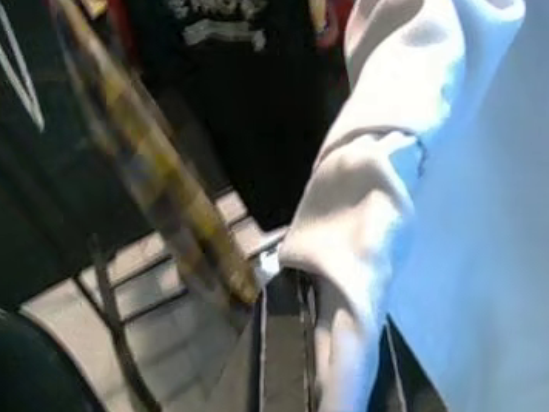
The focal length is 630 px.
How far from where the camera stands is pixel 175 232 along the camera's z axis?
879mm

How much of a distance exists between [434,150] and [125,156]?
750 millimetres

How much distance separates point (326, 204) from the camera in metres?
0.09

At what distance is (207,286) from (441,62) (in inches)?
34.62

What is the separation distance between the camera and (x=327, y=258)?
82 mm

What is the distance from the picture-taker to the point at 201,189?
2.850ft

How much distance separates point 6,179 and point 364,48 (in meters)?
0.89

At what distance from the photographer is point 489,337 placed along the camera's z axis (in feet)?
0.48

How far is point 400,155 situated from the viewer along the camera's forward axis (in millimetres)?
88

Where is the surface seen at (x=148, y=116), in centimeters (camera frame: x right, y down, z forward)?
(-15.9, -11.3, 78.0)

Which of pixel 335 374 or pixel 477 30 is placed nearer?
pixel 335 374

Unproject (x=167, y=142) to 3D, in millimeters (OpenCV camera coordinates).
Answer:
(-138, -81, 797)

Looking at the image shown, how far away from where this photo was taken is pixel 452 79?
10.2 centimetres

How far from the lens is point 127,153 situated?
804mm

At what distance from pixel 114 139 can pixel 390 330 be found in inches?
30.01

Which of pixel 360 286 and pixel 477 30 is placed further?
pixel 477 30

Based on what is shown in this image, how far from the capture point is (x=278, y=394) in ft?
0.24

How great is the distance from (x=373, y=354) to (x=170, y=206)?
0.78m

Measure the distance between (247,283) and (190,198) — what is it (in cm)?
20.8

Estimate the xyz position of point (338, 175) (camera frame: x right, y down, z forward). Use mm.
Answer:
(9, -4, 89)
